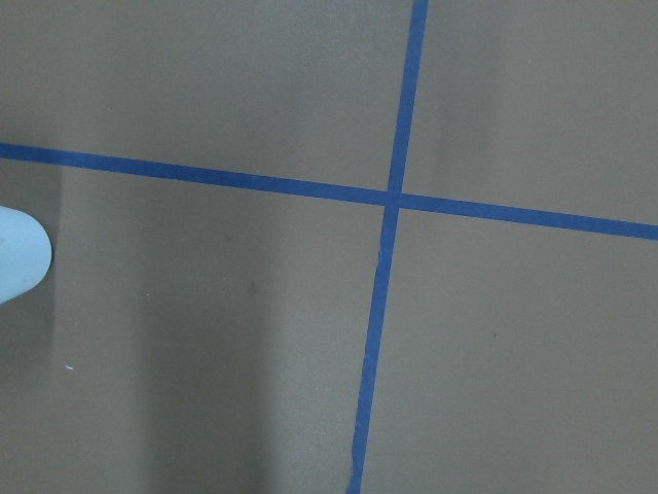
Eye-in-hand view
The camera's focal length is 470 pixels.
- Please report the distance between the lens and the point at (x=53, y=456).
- 33.4 cm
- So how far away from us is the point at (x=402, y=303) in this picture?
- 32.9 cm
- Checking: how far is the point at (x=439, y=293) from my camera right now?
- 32.9 cm
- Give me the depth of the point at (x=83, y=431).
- 33.3 cm
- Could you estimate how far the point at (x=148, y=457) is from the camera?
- 33.5 cm
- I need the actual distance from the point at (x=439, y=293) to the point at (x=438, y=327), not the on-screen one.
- 2.4 cm
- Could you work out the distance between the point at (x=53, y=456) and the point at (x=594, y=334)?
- 39.1 cm
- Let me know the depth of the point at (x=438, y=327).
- 33.1 cm
